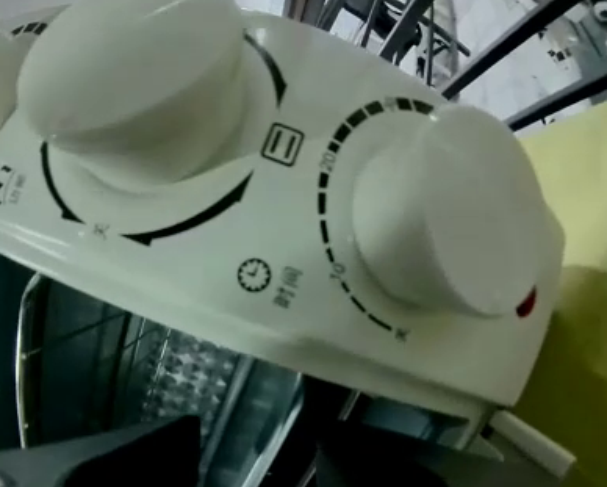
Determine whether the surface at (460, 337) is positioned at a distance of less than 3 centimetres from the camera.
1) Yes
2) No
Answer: 2) No
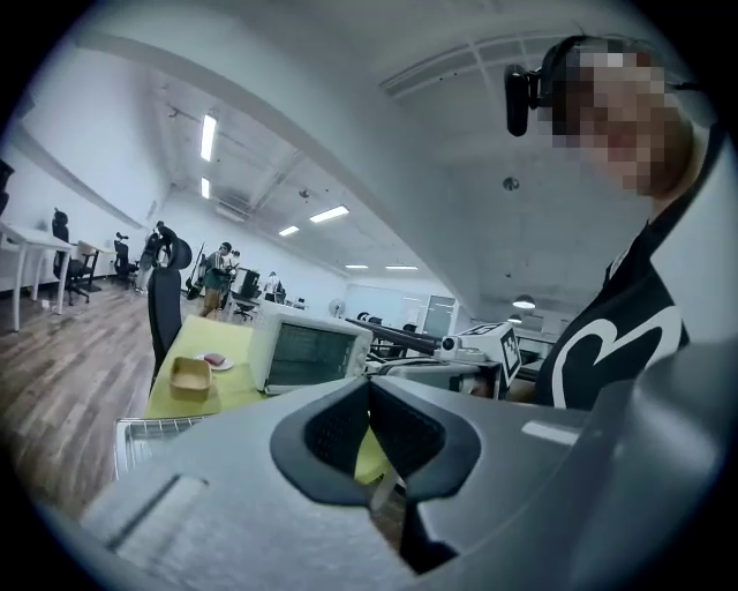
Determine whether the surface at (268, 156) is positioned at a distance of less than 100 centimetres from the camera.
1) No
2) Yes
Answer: 1) No
